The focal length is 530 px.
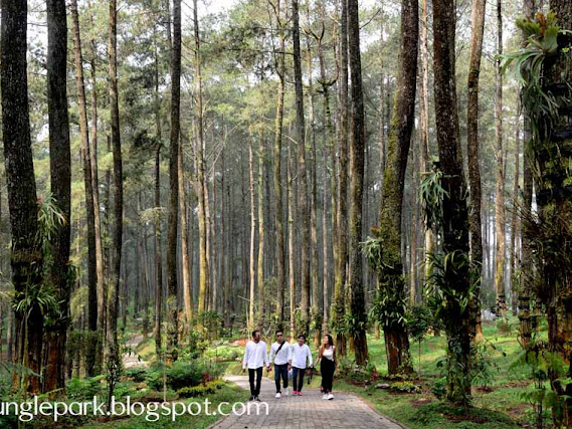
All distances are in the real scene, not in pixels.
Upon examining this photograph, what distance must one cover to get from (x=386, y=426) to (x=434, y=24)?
698cm

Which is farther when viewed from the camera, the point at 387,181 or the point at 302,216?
the point at 302,216

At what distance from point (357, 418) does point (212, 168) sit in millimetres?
32006

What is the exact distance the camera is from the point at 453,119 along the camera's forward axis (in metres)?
9.53

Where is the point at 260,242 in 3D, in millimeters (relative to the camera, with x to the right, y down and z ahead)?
(-1441, 1614, 30342)

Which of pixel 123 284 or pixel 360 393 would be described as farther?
pixel 123 284

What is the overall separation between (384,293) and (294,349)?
2.58 metres

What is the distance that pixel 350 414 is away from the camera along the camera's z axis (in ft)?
31.0

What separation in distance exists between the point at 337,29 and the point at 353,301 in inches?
657

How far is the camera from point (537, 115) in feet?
20.6

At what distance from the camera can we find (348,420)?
871 centimetres

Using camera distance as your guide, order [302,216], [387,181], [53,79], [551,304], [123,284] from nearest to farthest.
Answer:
[551,304] → [53,79] → [387,181] → [302,216] → [123,284]

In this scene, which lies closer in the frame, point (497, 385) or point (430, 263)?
point (430, 263)

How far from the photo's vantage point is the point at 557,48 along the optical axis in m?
6.16

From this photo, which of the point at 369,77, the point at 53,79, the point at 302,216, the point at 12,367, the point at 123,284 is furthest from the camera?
the point at 123,284

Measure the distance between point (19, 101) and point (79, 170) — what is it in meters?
19.8

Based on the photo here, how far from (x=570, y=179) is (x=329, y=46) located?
73.4 feet

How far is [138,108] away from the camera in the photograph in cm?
2664

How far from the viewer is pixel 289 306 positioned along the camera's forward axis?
39562 mm

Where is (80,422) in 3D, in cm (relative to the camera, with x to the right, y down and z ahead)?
(-325, 330, 840)

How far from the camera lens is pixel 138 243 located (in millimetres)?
57672

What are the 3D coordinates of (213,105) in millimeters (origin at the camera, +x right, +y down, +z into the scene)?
(-4908, -7367, 35887)

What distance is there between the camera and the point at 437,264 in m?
9.08
